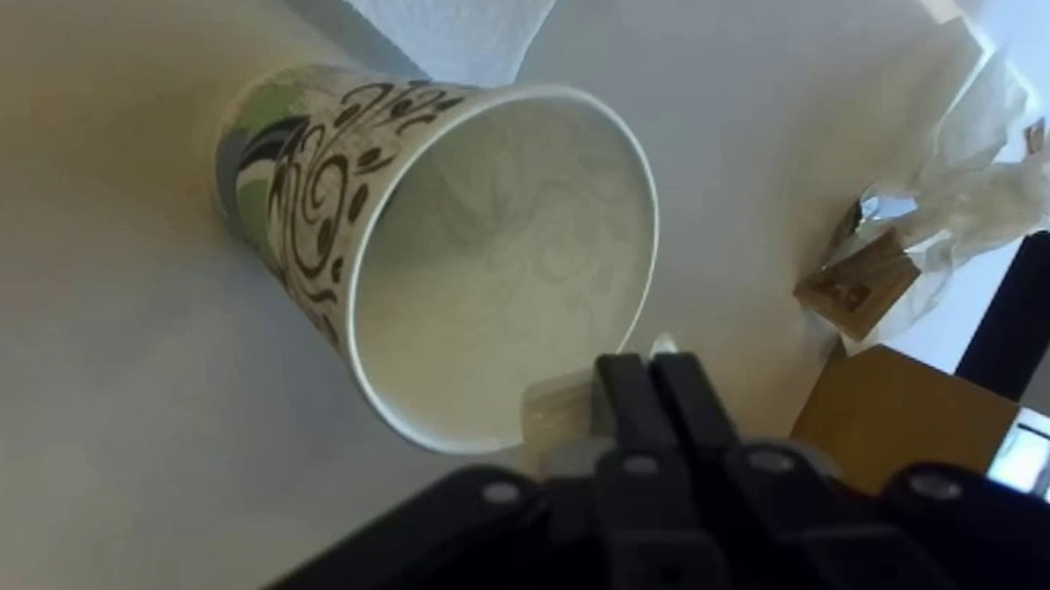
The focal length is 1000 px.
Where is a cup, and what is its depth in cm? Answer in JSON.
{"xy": [442, 207], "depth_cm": 31.7}
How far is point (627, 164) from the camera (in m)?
0.246
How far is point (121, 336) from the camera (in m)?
0.308
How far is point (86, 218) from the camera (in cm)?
28.8
